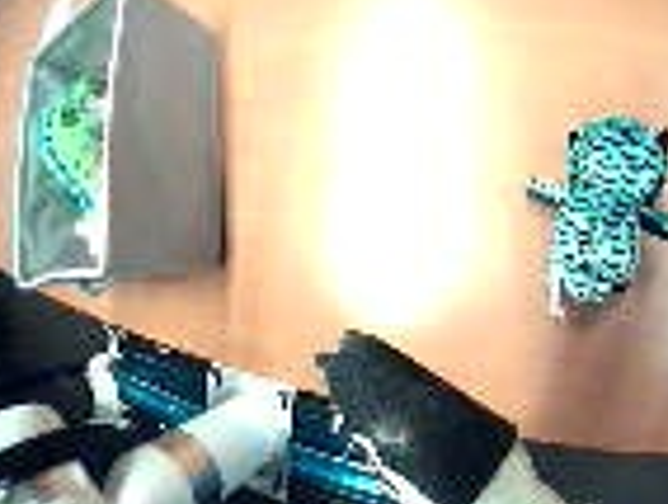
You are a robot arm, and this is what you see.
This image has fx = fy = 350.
<question>Please determine how far apart the spot at (237, 63) and the spot at (533, 87) are. Answer in inches.</question>
<answer>The distance is about 14.0 in.</answer>
<question>How far away from the viewer does the spot at (44, 346) sit? Answer in inches.</question>
<answer>About 85.8 in from the camera.</answer>
<question>What's the depth of the spot at (58, 162) in this frame? Answer in inches.</question>
<answer>Roughly 15.2 in from the viewpoint.</answer>
<question>Find the distance between the spot at (237, 63) and the camera. Answer in inches.</question>
<answer>16.9 in or so.</answer>
<question>Please verify whether the lens is less than 7.1 in from the spot at (392, 138). (yes/no)</question>
<answer>No</answer>
<question>what's the real distance the spot at (524, 233) to the spot at (392, 138)
Answer in inches.</question>
<answer>~6.2 in</answer>
<question>If I'm looking through this camera, how far away is the spot at (214, 200)? Answer in inches.</question>
<answer>Roughly 16.3 in from the viewpoint.</answer>
<question>Does the spot at (533, 87) fall at a range of less than 6 in from the camera? (yes/no)</question>
<answer>No</answer>
